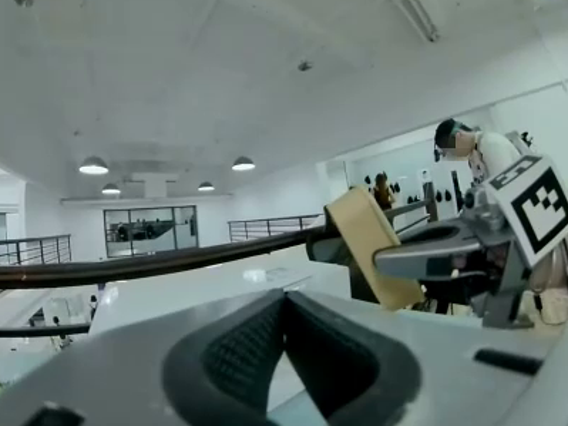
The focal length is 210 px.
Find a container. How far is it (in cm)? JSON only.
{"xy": [366, 247], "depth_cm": 21.7}
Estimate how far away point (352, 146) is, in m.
4.139
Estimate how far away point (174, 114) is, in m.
4.023
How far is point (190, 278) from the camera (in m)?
0.420
